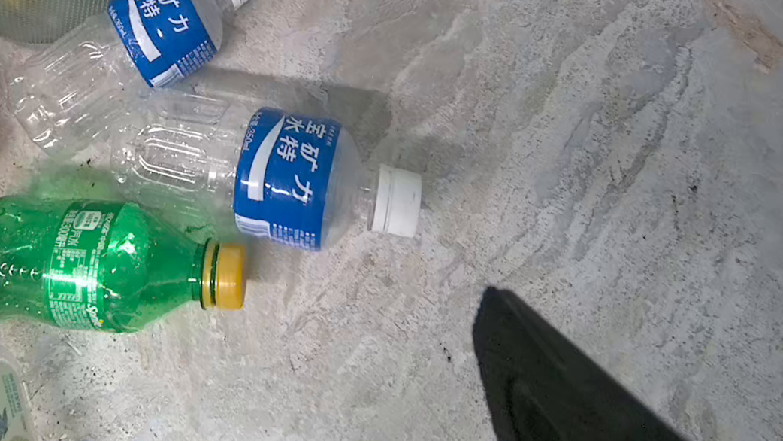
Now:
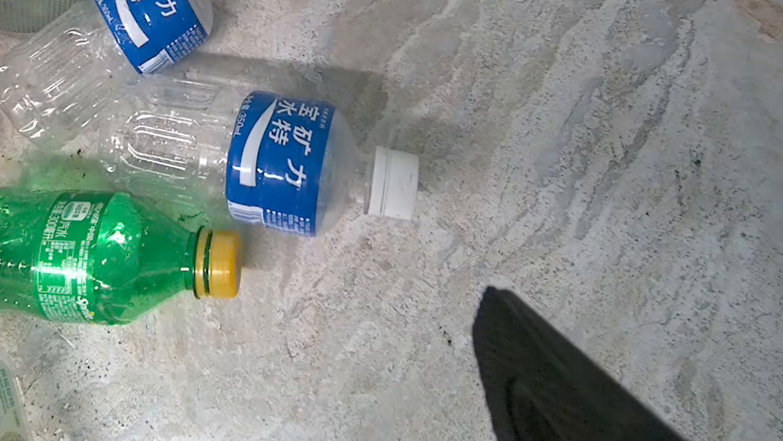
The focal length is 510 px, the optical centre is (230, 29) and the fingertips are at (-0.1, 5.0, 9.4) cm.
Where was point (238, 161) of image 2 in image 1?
[246, 175]
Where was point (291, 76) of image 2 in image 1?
[298, 93]
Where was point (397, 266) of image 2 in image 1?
[399, 282]
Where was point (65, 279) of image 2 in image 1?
[76, 287]
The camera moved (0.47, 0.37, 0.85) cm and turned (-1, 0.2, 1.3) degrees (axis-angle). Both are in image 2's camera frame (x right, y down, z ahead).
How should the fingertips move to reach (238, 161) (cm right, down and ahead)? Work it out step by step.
Match in image 1: (246, 175)
Lens distortion: small
Corrected for the turn = (246, 175) rotated by (1, -0.2, -1.3) degrees = (247, 165)
Parallax in x = 247 - 238 = 9 px, too small to triangulate
Depth ≈ 24.1 cm
Right of the camera ≈ 0.4 cm
Down from the camera ≈ 5.8 cm
Offset = (right, down, depth) - fingertips = (0.4, 5.8, 24.1) - (-0.1, 5.0, 9.4) = (0.5, 0.8, 14.7) cm
Between the fingers? no
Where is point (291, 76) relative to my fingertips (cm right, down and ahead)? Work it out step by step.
Match in image 1: (298, 93)
Lens distortion: small
Corrected for the turn = (298, 93) rotated by (1, -0.2, -1.3) degrees = (297, 82)
Parallax in x = 297 - 291 = 6 px, too small to triangulate
Depth ≈ 31.8 cm
Right of the camera ≈ 3.8 cm
Down from the camera ≈ 2.7 cm
Offset = (right, down, depth) - fingertips = (3.8, 2.7, 31.8) - (-0.1, 5.0, 9.4) = (3.9, -2.3, 22.4) cm
Between the fingers? no
